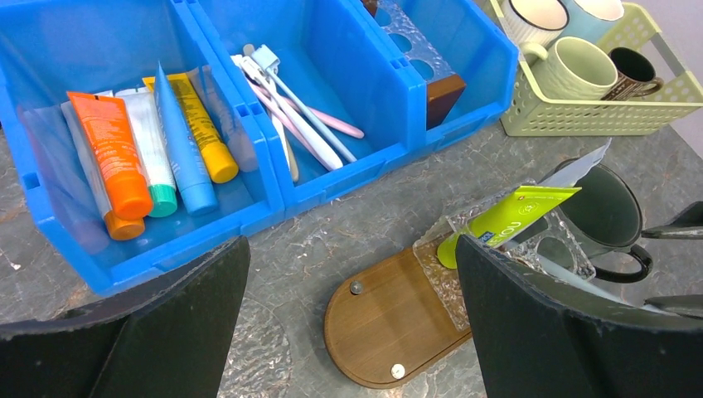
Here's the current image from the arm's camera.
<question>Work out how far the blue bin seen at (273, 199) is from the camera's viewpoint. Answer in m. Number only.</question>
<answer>0.303</answer>
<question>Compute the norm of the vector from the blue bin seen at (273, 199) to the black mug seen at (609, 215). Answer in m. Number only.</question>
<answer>0.320</answer>
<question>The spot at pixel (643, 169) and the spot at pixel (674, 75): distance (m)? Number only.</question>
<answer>0.146</answer>
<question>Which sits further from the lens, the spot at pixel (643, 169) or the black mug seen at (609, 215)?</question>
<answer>spot at pixel (643, 169)</answer>
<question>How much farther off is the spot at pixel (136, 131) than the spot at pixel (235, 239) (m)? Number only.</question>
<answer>0.210</answer>
